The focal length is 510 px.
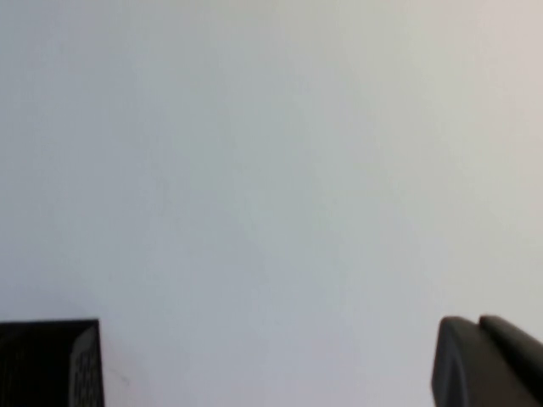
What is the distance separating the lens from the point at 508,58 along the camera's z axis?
53.8cm

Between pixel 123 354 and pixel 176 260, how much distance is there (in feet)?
0.414

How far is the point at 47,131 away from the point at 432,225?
0.422 meters

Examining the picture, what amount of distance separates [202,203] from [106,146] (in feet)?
0.379

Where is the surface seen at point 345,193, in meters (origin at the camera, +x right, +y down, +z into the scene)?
(0.084, -0.023, 0.558)

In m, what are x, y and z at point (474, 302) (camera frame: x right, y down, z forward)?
(0.231, 0.099, 0.583)

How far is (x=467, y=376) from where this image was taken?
9.0 cm

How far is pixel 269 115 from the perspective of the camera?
21.30 inches

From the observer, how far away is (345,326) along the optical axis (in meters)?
0.586

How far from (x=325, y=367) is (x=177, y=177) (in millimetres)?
274

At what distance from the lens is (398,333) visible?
1.931ft

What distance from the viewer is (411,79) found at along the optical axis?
53.9 cm

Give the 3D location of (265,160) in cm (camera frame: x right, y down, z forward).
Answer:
(-0.3, -5.8, 54.9)

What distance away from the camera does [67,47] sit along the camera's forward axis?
52.5cm

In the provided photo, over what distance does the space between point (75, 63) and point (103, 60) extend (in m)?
0.029

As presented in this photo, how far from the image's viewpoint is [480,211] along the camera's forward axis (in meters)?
0.565

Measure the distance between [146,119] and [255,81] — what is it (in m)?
0.121

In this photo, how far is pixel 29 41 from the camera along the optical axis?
0.523m

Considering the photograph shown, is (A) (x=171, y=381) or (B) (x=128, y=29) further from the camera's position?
(A) (x=171, y=381)
